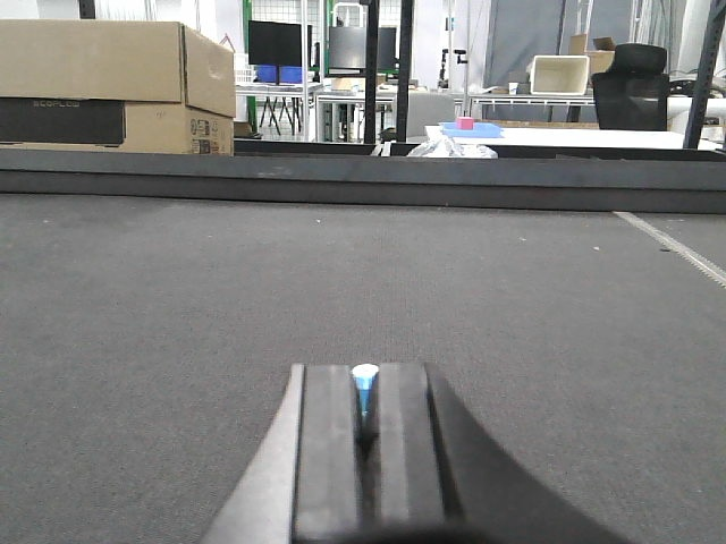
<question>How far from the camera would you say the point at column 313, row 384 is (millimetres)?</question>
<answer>roughly 103 mm</answer>
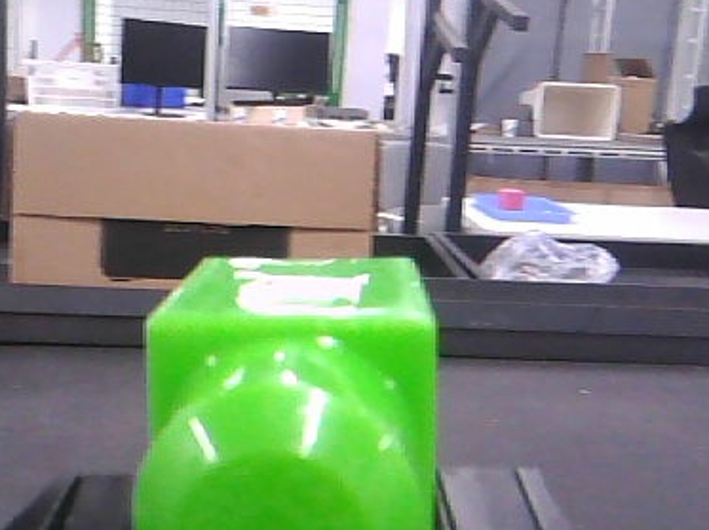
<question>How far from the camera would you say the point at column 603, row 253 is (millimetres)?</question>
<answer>roughly 1991 mm</answer>
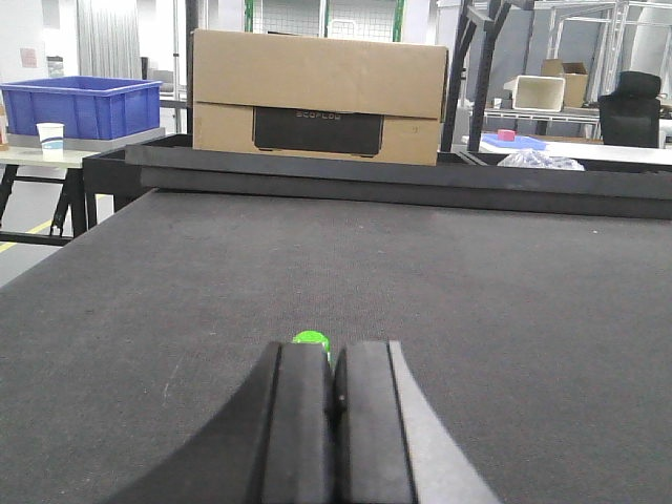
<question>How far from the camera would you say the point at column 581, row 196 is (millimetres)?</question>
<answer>roughly 971 mm</answer>
